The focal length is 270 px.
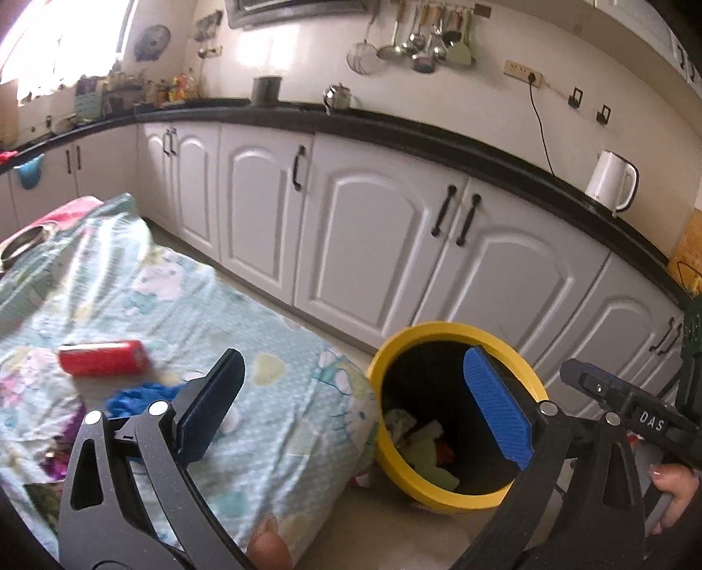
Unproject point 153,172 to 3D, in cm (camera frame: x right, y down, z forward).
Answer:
(-104.9, -56.5, 107.2)

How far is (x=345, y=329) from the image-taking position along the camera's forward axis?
90.2cm

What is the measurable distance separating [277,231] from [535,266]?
74.8cm

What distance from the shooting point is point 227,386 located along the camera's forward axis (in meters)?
0.087

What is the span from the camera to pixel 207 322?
0.243 m

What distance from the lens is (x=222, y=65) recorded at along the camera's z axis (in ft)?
3.967

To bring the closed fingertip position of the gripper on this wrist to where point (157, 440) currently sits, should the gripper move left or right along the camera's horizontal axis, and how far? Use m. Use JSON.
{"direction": "left", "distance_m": 0.050}

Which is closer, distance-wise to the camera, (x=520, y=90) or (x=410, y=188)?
(x=410, y=188)

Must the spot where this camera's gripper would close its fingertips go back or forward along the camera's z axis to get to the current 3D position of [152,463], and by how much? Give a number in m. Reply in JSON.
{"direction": "back", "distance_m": 0.090}

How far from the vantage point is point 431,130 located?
963 mm

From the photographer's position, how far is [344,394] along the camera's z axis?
8.59 inches

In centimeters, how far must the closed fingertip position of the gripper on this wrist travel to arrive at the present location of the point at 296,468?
10.6

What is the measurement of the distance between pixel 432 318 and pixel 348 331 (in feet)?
0.992

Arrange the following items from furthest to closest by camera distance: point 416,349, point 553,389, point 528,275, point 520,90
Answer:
point 520,90 → point 553,389 → point 528,275 → point 416,349

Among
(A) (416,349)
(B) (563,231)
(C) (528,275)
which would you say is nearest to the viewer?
(A) (416,349)

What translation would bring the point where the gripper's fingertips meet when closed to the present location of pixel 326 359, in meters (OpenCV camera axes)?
(-0.023, 0.042, 0.119)

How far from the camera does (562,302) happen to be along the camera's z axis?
20.53 inches

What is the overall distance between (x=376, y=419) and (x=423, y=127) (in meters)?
1.110

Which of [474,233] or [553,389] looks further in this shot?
[553,389]

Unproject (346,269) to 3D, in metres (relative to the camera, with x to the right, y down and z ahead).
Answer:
(-0.011, -0.027, 0.785)

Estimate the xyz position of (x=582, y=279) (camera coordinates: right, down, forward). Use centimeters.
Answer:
(55.6, 0.0, 47.1)

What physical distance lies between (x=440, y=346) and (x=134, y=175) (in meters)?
1.715

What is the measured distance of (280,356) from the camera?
0.236 metres

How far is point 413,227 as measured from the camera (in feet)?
2.083

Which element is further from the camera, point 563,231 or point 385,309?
point 385,309

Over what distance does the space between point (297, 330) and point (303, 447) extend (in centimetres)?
13.2

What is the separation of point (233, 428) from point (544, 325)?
720 millimetres
